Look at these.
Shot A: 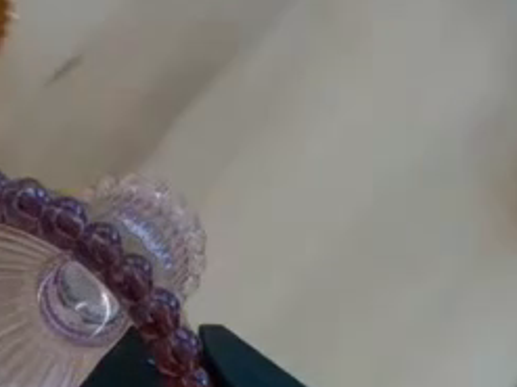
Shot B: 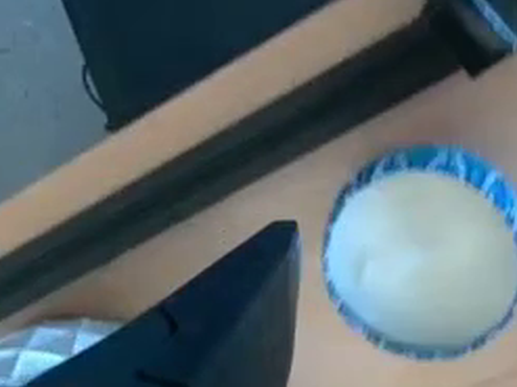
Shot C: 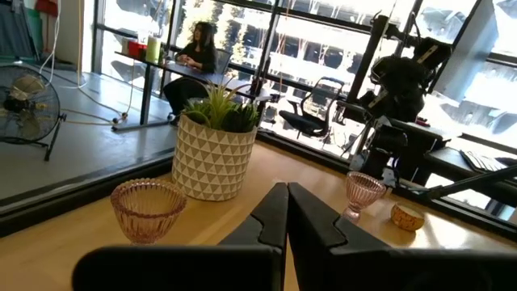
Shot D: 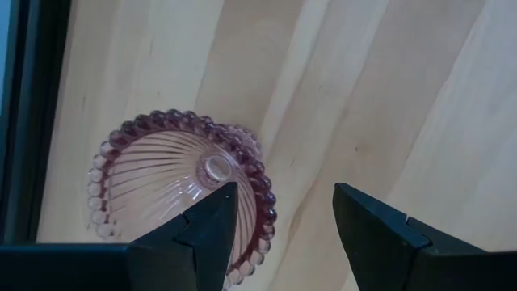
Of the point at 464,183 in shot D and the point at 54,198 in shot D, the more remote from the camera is the point at 54,198 in shot D.
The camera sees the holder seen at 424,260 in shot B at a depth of 19.7 centimeters.
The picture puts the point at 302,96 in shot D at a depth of 16.5 centimeters.
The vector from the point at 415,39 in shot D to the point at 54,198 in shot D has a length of 27.8 centimeters.
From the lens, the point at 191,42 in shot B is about 62.1 centimeters away.
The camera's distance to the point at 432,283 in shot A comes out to 29.9 centimeters.
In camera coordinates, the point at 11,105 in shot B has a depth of 132.1 centimeters.
